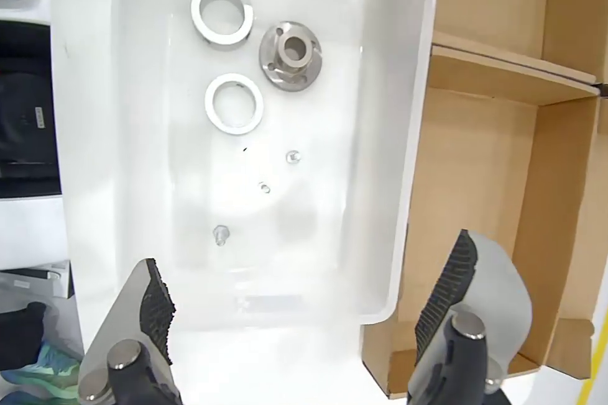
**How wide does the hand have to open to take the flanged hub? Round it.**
Approx. 5 centimeters

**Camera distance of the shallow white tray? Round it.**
Approx. 26 centimeters

